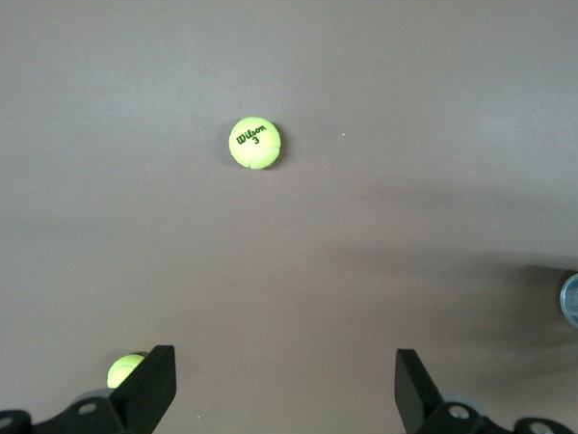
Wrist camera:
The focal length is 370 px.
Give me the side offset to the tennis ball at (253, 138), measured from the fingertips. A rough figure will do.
Left 0.06m.
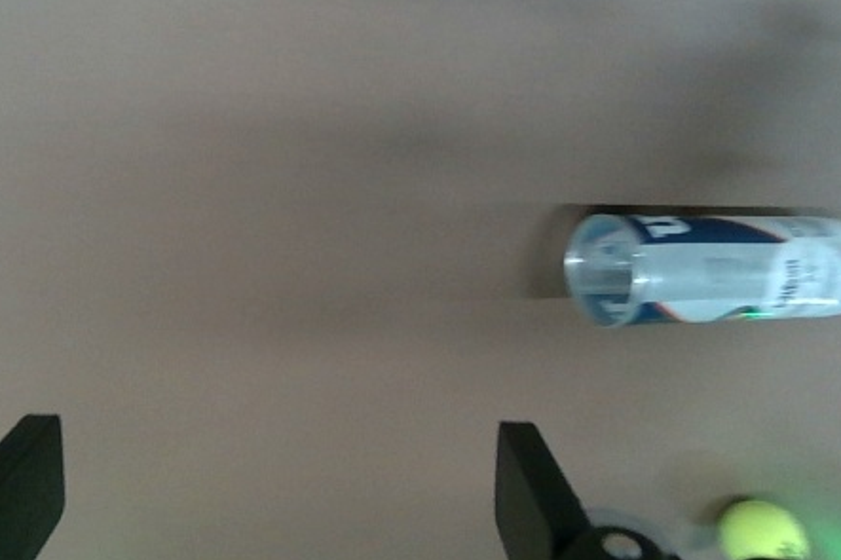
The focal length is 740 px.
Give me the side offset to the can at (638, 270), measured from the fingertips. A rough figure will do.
Right 0.21m.
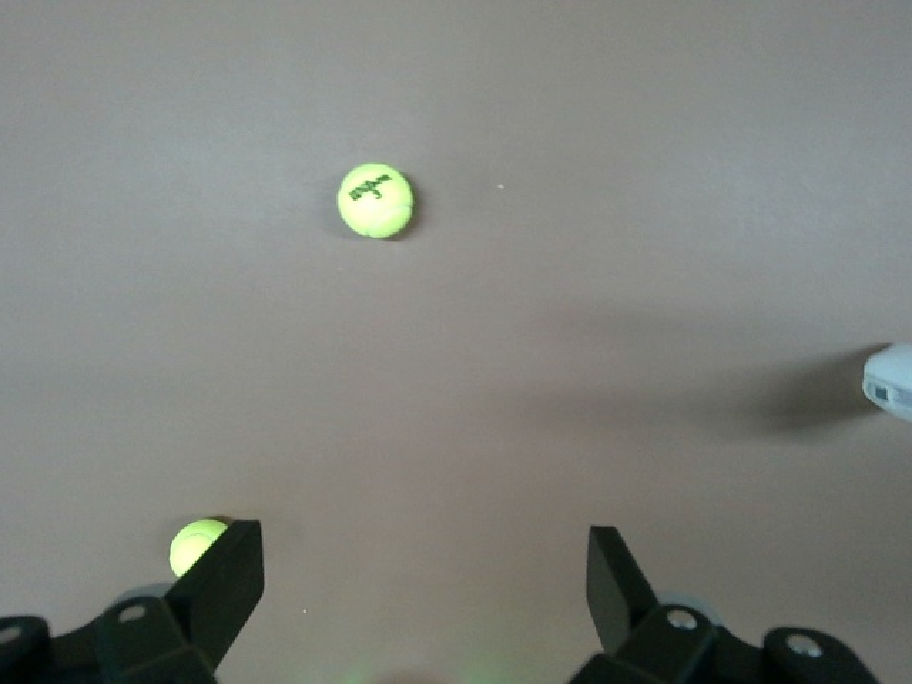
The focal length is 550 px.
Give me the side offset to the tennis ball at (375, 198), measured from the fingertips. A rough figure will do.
Left 0.07m.
